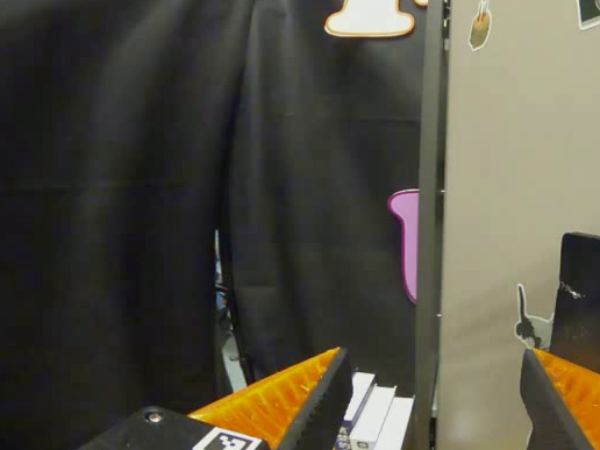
Q: How do the spot at [255, 28] and the spot at [430, 122] compare, which is closer to the camera? Tell me briefly.
A: The nearer one is the spot at [430, 122].
Q: Please tell me the depth of the spot at [472, 118] as seen from the camera. Tell me briefly.
A: Estimated at 24.3 cm.
Q: Taking depth into account, what's the distance between the spot at [370, 133] and the spot at [240, 13]? Tell me briefly.
A: Best guess: 40.0 cm.
